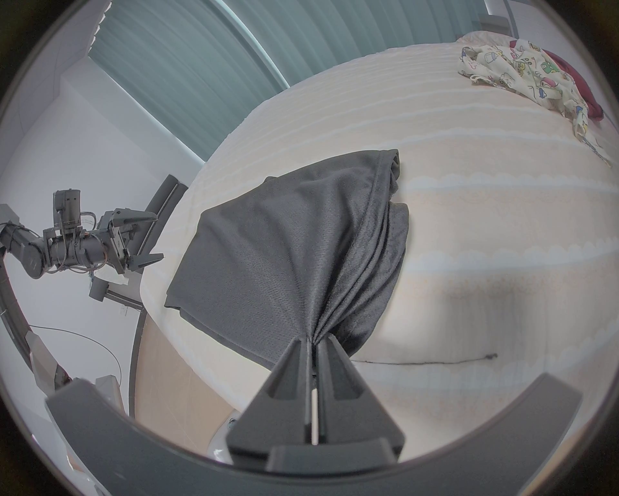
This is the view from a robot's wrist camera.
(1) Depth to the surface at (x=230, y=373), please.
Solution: Approx. 5.3 inches.
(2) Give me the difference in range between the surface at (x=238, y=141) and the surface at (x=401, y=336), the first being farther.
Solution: Approx. 20.1 inches.
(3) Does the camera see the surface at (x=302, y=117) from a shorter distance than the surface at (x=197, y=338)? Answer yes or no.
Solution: No.
